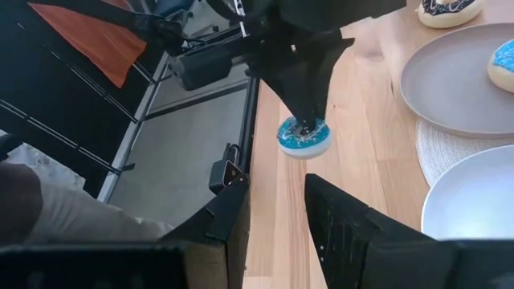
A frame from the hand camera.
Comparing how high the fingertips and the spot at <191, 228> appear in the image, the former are higher.
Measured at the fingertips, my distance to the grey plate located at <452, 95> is 13.7 inches.
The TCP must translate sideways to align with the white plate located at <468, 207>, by 8.1 inches to the right.
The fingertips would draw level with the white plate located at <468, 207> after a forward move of 5.0 inches.
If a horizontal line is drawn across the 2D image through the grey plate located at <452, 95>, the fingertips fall below it.
